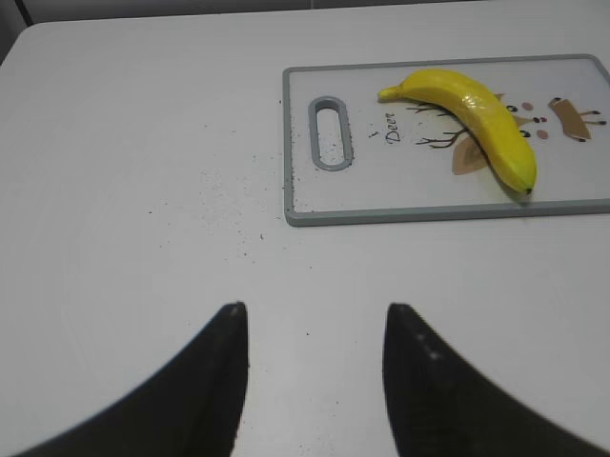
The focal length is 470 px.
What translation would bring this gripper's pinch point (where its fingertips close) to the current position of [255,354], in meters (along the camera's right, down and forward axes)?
(-0.040, 0.069, 0.221)

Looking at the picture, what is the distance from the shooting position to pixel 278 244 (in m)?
0.401

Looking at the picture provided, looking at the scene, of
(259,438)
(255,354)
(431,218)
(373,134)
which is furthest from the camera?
(373,134)

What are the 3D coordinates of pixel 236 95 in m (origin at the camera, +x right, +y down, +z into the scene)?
(-0.081, -0.135, 0.533)

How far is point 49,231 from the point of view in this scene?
1.390ft

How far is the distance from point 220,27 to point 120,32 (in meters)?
0.134

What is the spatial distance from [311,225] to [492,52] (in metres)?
0.324

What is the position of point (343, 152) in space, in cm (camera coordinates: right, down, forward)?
(3.5, -6.1, 46.2)

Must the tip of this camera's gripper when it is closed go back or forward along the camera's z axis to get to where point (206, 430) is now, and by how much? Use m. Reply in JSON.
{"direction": "back", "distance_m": 0.041}

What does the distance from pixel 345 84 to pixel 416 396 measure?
1.550 feet

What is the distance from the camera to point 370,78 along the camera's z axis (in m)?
0.530

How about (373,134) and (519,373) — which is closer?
(519,373)

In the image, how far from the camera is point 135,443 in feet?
0.205

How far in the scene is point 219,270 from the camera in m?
0.388

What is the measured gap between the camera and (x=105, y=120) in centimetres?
51.8

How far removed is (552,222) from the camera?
1.313 feet

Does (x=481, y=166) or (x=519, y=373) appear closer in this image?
(x=519, y=373)

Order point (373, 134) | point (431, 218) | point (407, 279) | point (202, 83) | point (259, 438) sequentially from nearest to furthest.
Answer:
point (259, 438), point (407, 279), point (431, 218), point (373, 134), point (202, 83)

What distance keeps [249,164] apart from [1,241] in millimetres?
231

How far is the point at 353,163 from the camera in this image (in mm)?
450

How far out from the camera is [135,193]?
1.468 ft

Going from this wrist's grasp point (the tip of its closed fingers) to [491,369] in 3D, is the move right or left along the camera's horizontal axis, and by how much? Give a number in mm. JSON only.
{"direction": "right", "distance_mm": 124}

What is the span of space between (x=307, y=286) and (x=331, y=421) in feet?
0.339

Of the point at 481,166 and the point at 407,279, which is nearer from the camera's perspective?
the point at 407,279

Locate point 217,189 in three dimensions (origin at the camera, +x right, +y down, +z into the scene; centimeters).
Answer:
(-8.6, -2.4, 44.4)

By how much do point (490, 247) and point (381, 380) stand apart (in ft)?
0.483

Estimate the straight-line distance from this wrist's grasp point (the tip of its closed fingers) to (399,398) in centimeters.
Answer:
2.6
